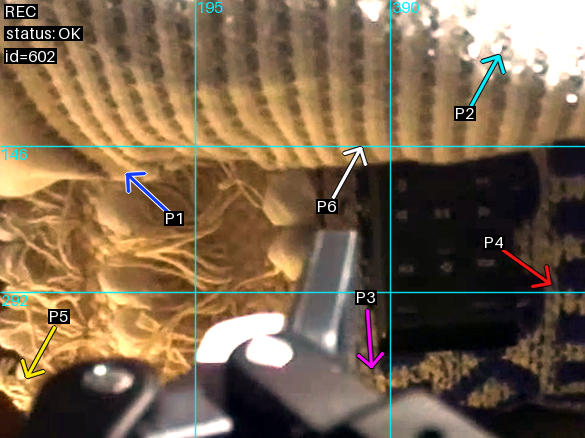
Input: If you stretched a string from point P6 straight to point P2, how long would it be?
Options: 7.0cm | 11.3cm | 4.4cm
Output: 4.4cm
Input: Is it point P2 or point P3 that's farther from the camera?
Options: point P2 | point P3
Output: point P3
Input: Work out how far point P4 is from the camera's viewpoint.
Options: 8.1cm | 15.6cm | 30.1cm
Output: 30.1cm
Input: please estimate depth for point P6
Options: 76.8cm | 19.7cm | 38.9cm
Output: 19.7cm
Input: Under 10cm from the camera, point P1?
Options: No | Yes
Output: No
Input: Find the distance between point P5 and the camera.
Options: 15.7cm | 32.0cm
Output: 32.0cm
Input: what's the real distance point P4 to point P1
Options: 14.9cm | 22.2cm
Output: 14.9cm
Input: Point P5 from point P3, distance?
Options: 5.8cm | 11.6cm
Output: 11.6cm
